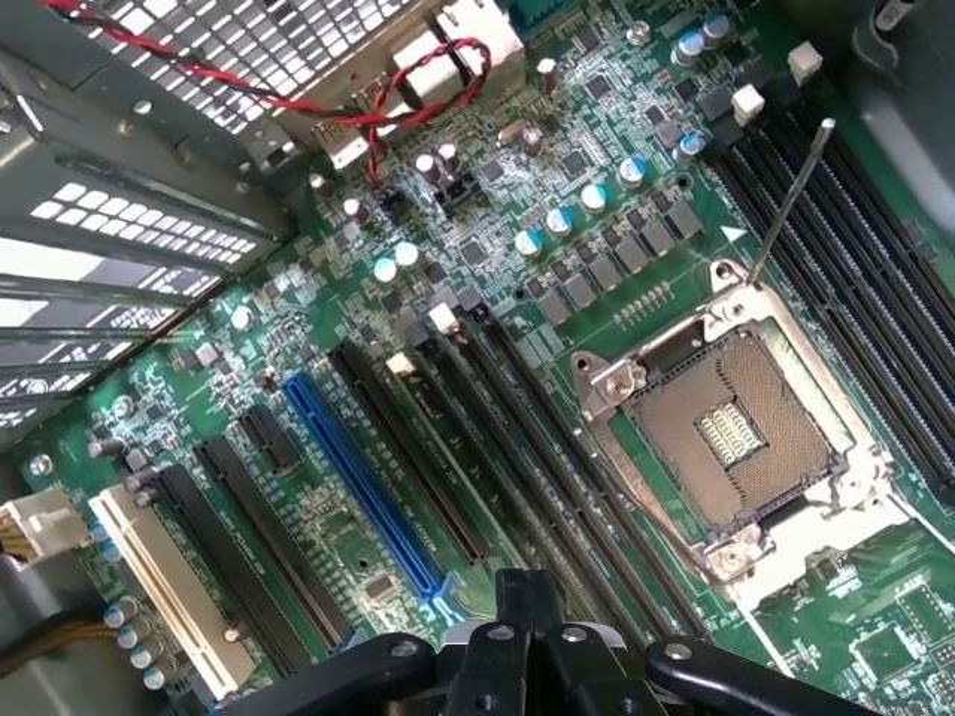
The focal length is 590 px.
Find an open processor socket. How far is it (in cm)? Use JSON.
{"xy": [739, 433], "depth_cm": 20.1}
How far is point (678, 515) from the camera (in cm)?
20.4
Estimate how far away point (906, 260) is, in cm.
18.7
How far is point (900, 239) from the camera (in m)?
0.188
